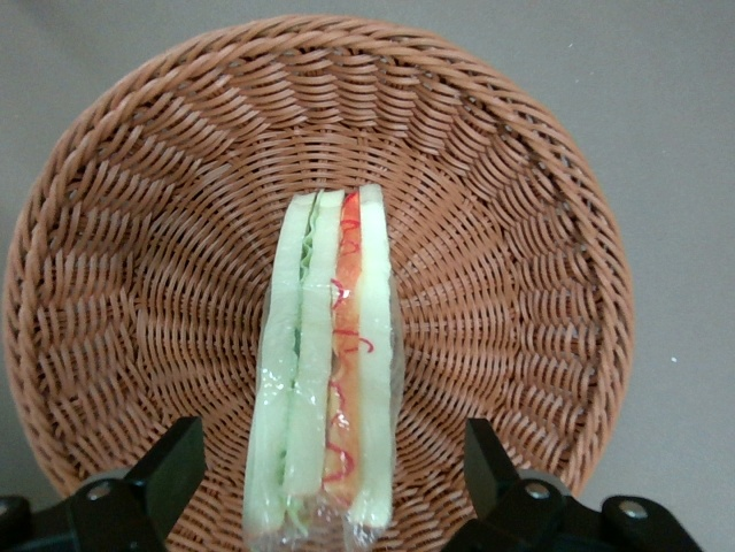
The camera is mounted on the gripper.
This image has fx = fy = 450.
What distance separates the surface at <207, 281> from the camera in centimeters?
24.6 cm

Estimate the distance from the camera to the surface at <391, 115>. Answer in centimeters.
22.2 cm

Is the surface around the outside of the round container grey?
Yes, it's grey.

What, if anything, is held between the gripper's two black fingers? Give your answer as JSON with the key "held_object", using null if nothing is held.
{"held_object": null}

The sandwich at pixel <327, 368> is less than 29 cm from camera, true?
yes

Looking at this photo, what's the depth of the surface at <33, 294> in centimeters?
20.4 cm

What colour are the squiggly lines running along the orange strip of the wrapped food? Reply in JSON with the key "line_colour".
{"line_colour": "red"}

